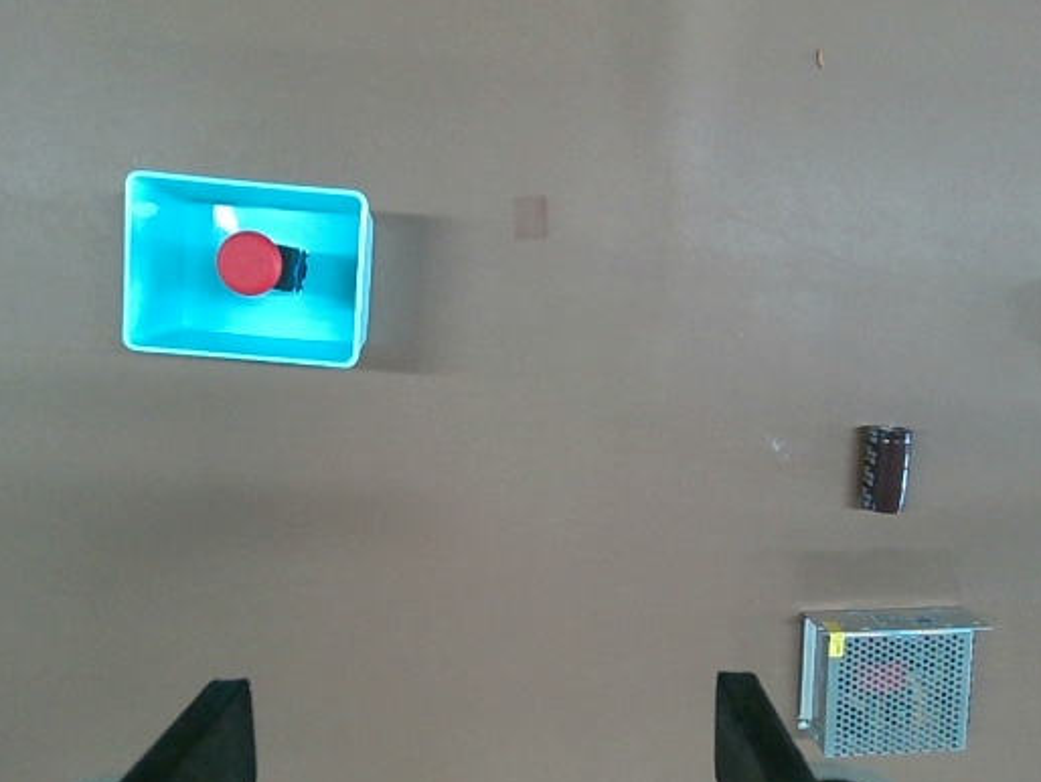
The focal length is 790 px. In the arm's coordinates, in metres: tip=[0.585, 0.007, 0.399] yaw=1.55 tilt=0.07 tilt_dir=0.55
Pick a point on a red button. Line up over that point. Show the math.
Red button: at (252, 266)
Where the gripper would land: (502, 400)
Error right in the picture ~ -0.147 m
Error up in the picture ~ 0.098 m
Picture right, in the arm's axes = (cos(yaw), sin(yaw)) = (cos(1.55), sin(1.55)) = (0.021, 1.000)
Picture up, in the arm's axes = (-sin(yaw), cos(yaw)) = (-1.000, 0.021)
Move = error right * picture right + error up * picture up = -0.147 * (0.021, 1.000) + 0.098 * (-1.000, 0.021) = (-0.101, -0.145) m
Target = tip + move = (0.585, 0.007) + (-0.101, -0.145) = (0.484, -0.138) m
Length of the move = sqrt((-0.101)**2 + (-0.145)**2) = 0.177 m
Lined up to begin with (within 0.02 m)? 0.177 >= 0.02, so no
